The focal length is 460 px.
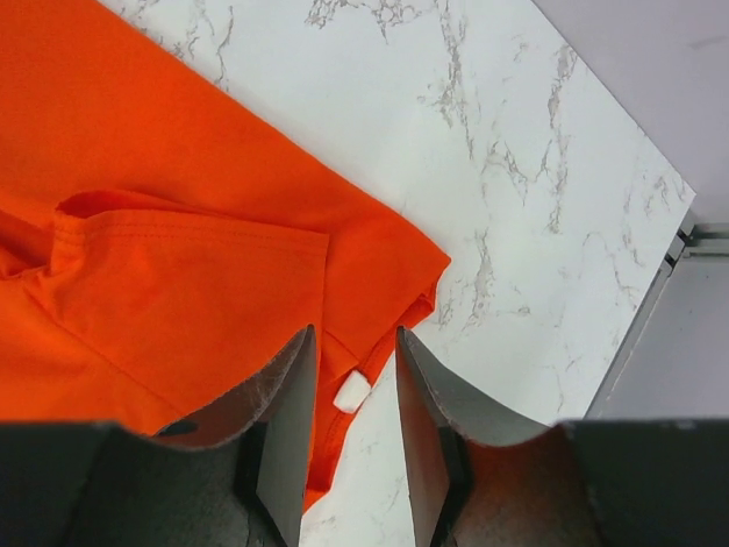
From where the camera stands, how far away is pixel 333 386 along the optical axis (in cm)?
30.3

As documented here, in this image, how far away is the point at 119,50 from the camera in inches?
9.48

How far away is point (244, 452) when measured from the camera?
0.198ft

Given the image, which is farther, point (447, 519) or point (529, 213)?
point (529, 213)

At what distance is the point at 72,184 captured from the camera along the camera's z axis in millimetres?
236

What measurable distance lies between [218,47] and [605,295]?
35.8 centimetres

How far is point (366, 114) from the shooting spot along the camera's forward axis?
11.92 inches

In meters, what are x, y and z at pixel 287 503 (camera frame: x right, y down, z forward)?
(-0.016, 0.047, 0.092)

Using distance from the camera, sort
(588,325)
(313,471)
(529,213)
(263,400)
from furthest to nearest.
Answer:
(588,325), (529,213), (313,471), (263,400)

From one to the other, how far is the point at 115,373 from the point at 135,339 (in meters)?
0.020

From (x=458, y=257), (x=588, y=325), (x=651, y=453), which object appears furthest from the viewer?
(x=588, y=325)

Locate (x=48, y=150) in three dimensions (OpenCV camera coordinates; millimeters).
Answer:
(-163, -63, 231)

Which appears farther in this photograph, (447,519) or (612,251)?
(612,251)

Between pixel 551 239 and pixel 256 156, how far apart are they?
0.793ft

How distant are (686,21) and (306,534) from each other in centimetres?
42.7

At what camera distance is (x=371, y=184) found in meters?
0.308

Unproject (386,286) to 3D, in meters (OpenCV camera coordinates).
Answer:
(0.015, 0.009, 0.304)

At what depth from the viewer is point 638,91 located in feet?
1.206

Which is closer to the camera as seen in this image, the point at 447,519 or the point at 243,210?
the point at 447,519

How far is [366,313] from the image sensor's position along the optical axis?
0.300 m

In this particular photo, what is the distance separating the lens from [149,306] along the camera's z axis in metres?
0.248

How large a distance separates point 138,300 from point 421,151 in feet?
0.674
